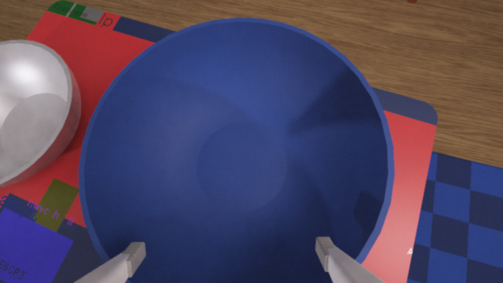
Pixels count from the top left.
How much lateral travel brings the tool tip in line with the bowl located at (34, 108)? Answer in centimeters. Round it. Just about 16cm to the left.
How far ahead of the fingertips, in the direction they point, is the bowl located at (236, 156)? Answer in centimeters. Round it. The bowl located at (236, 156): 7cm.
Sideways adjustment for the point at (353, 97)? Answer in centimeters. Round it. Looks like 7cm to the right.
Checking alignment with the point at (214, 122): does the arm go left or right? Left.
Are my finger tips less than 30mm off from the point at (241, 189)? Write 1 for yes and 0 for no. 0
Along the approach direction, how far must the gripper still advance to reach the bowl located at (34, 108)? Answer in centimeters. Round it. Approx. 10cm.
